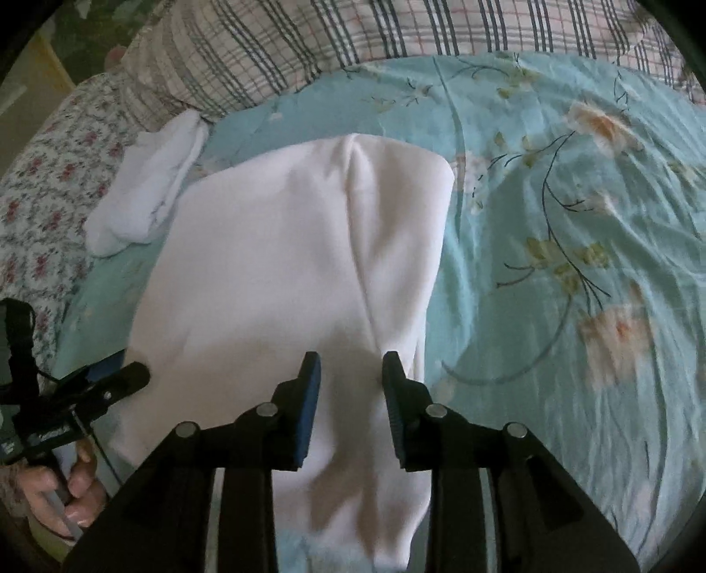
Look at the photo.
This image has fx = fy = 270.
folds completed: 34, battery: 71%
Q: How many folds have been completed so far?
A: 34 folds
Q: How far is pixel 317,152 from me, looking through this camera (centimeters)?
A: 20.9cm.
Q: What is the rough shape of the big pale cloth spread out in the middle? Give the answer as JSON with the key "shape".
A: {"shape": "roughly rectangular"}
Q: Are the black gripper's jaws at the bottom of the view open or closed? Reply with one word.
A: Open
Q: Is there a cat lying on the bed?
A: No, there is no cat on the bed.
